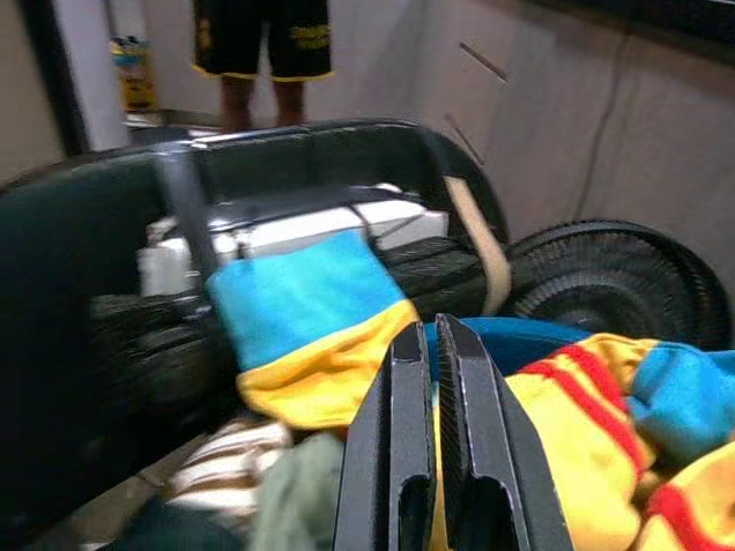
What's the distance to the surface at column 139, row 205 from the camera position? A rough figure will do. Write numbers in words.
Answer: twenty-seven centimetres
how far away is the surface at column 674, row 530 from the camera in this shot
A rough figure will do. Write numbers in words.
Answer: fifteen centimetres
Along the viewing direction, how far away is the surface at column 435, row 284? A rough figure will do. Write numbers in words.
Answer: twenty-nine centimetres
